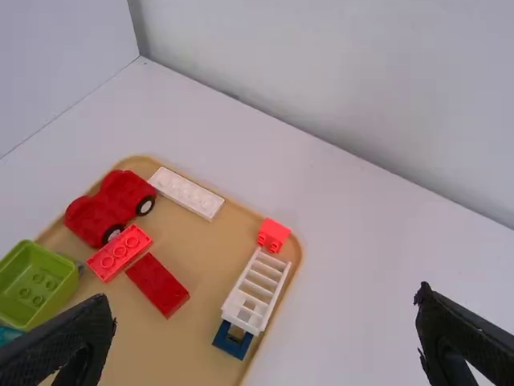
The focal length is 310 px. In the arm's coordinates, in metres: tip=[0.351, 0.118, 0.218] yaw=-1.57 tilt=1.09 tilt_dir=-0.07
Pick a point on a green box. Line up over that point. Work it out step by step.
Green box: at (34, 283)
Where the gripper would land: below the image
Offset right in the image ≈ -0.201 m
Offset up in the image ≈ 0.085 m
Image right, in the arm's axes = (cos(yaw), sin(yaw)) = (cos(-1.57), sin(-1.57)) = (0.001, -1.000)
Image up, in the arm's axes = (-sin(yaw), cos(yaw)) = (1.000, 0.001)
Move = offset right · image right + offset up · image up = -0.201 · (0.001, -1.000) + 0.085 · (1.000, 0.001) = (0.085, 0.201) m
Target = tip + move = (0.351, 0.118) + (0.085, 0.201) = (0.436, 0.319) m
Distance to move = √(0.085² + 0.201²) = 0.218 m
Already lined up (within 0.02 m)? 0.218 ≥ 0.02, so no
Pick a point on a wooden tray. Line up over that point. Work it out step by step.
Wooden tray: at (296, 250)
Where the gripper would land: below the image
Offset right in the image ≈ 0.069 m
Offset up in the image ≈ 0.142 m
Image right, in the arm's axes = (cos(yaw), sin(yaw)) = (cos(-1.57), sin(-1.57)) = (0.001, -1.000)
Image up, in the arm's axes = (-sin(yaw), cos(yaw)) = (1.000, 0.001)
Move = offset right · image right + offset up · image up = 0.069 · (0.001, -1.000) + 0.142 · (1.000, 0.001) = (0.142, -0.069) m
Target = tip + move = (0.351, 0.118) + (0.142, -0.069) = (0.493, 0.049) m
Distance to move = √(0.142² + (-0.069)²) = 0.158 m
Already lined up (within 0.02 m)? 0.158 ≥ 0.02, so no
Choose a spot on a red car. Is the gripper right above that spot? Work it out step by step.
Red car: at (111, 206)
Where the gripper would land: below the image
Offset right in the image ≈ -0.148 m
Offset up in the image ≈ 0.173 m
Image right, in the arm's axes = (cos(yaw), sin(yaw)) = (cos(-1.57), sin(-1.57)) = (0.001, -1.000)
Image up, in the arm's axes = (-sin(yaw), cos(yaw)) = (1.000, 0.001)
Move = offset right · image right + offset up · image up = -0.148 · (0.001, -1.000) + 0.173 · (1.000, 0.001) = (0.173, 0.148) m
Target = tip + move = (0.351, 0.118) + (0.173, 0.148) = (0.524, 0.266) m
Distance to move = √(0.173² + 0.148²) = 0.228 m
Lined up (within 0.02 m)? 0.228 ≥ 0.02, so no
